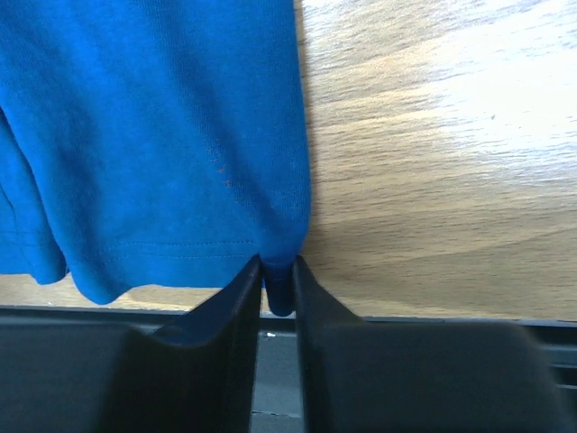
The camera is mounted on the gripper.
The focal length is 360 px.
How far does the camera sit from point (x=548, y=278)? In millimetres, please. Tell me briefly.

The z-distance from the camera to point (x=548, y=278) is 126 millimetres.

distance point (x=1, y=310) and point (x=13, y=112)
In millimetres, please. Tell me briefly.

A string stretched from point (x=1, y=310) to point (x=13, y=112) would measure 175 millimetres.

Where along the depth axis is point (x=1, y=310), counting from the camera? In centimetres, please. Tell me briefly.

Point (x=1, y=310) has a depth from the camera of 23.7 centimetres.

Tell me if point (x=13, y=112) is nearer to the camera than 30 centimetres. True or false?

true

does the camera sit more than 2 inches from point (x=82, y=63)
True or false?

true

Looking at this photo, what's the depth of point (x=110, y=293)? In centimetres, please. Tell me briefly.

From where the picture was taken, point (x=110, y=293) is about 16.8 centimetres away.

